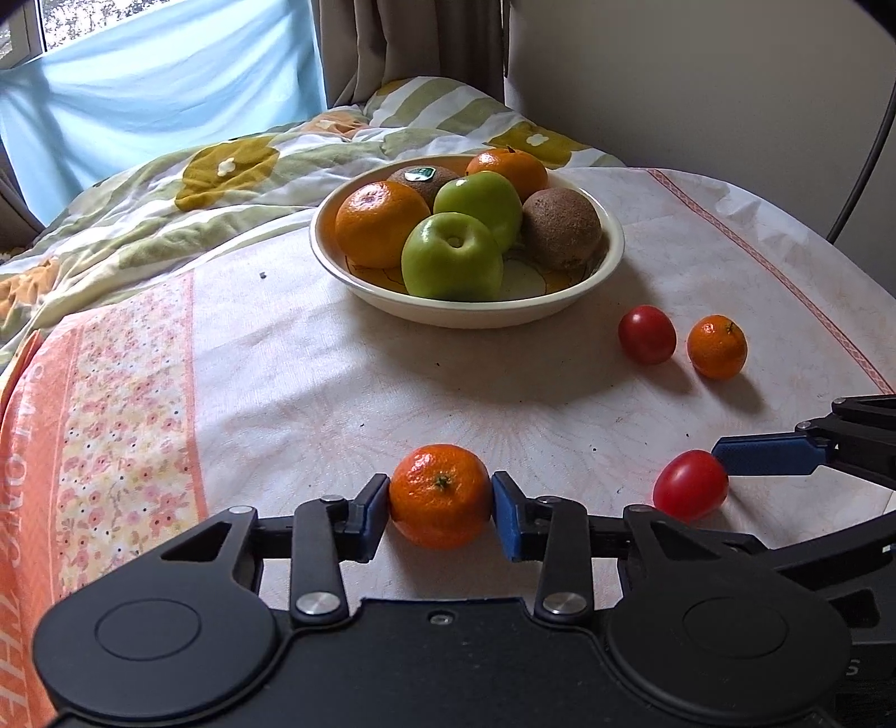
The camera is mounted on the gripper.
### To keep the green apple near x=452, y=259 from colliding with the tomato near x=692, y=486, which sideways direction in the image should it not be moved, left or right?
right

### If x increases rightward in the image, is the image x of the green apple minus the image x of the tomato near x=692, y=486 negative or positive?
negative

